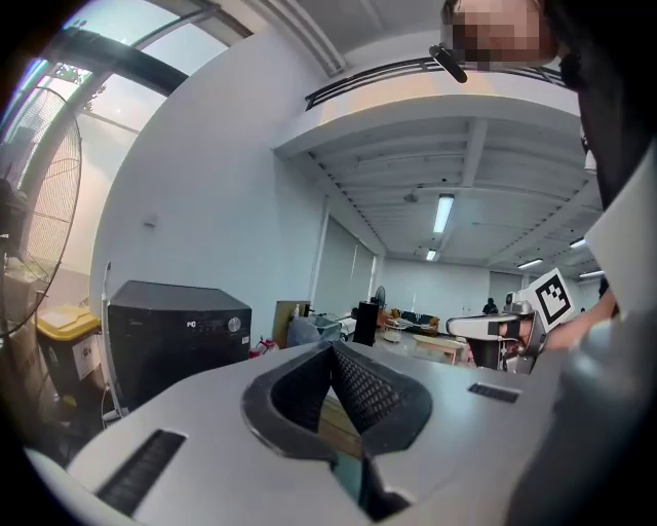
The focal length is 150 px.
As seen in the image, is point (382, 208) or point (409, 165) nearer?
point (409, 165)

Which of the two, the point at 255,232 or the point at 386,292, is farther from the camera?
the point at 386,292

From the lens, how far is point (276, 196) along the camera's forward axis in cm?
164.8

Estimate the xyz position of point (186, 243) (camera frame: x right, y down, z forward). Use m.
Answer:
(-1.092, -0.160, 0.958)

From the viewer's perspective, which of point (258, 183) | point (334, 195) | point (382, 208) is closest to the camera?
point (258, 183)

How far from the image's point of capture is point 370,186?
230.5 cm

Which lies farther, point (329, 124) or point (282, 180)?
point (282, 180)

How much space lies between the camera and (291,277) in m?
1.976

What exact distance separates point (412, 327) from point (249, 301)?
17.034 ft

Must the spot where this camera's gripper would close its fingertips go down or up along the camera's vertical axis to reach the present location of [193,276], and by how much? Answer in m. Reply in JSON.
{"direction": "down", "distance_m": 0.047}

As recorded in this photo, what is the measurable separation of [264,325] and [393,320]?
4352 millimetres

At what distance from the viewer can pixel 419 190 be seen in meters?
1.805

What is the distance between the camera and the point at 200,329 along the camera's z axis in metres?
0.488

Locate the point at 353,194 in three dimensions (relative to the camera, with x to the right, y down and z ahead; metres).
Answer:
(0.492, -1.274, 2.658)

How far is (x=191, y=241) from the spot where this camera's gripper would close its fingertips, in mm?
1408

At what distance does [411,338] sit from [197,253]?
5109 mm

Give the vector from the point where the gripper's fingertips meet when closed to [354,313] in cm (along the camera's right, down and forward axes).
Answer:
(77.2, 132.6, 405.0)

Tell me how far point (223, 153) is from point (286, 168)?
0.800m

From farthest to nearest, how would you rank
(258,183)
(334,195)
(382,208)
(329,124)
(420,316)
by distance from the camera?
(420,316) > (382,208) > (334,195) > (258,183) > (329,124)

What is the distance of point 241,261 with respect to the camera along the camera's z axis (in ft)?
4.561

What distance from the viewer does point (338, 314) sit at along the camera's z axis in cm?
352.3

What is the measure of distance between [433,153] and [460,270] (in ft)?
16.272

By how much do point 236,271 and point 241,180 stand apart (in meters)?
0.883

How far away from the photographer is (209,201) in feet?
3.500

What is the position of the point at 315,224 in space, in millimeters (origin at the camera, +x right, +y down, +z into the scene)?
(-166, -605, 2292)

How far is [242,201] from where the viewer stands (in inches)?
52.09

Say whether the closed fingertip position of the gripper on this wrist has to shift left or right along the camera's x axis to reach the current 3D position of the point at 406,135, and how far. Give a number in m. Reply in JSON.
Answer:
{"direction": "right", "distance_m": 0.830}
